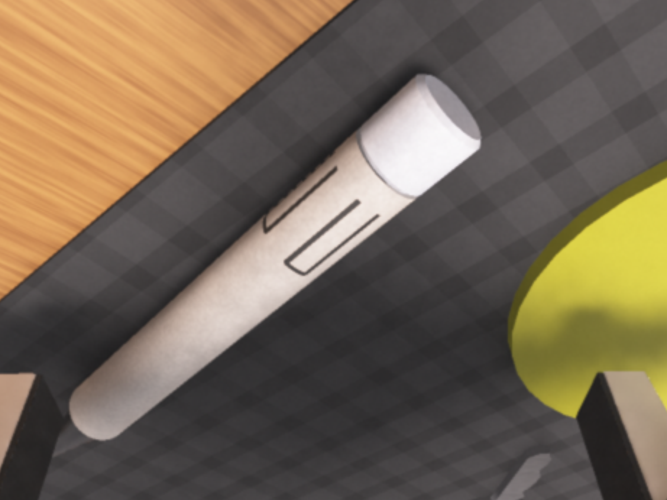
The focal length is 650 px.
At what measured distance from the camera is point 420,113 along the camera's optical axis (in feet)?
0.310

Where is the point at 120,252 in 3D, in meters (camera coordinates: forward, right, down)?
(0.128, -0.042, 0.000)

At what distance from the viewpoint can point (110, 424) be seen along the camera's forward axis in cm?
14.4

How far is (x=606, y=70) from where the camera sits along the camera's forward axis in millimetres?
104

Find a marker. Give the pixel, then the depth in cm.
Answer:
[279, 255], 11.1 cm

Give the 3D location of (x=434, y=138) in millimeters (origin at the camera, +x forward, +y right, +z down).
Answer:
(95, 15, -16)

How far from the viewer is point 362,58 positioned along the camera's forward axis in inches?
3.98

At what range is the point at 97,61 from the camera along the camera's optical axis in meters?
0.101

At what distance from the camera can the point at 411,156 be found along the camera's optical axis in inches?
3.81

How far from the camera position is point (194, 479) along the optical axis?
0.193 m

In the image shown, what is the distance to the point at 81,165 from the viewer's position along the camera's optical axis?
0.115 meters
